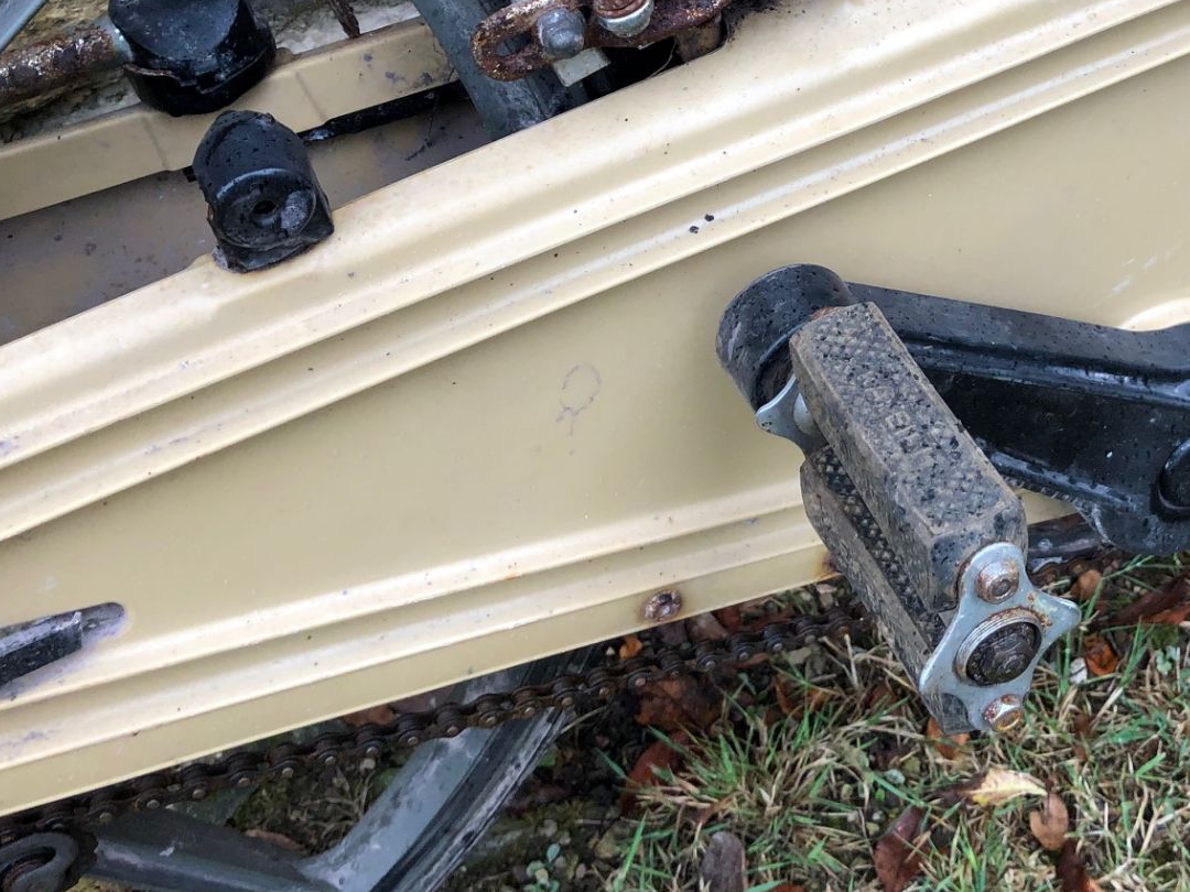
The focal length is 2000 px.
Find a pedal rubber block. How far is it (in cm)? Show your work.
Location: (902, 450)
Edge pixels: (820, 314), (955, 601)
Size in the image = sqrt((955 - 820)**2 + (601 - 314)**2) = 317 px
Physical size ~ 8.9 cm
Depth = focal length * physical size / size in the image = 2000 * 8.9 / 317 = 56.2 cm
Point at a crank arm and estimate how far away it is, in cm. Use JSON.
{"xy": [1061, 402], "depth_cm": 64.2}
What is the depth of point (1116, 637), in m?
0.953
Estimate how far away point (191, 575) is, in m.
0.595
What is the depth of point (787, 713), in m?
0.926
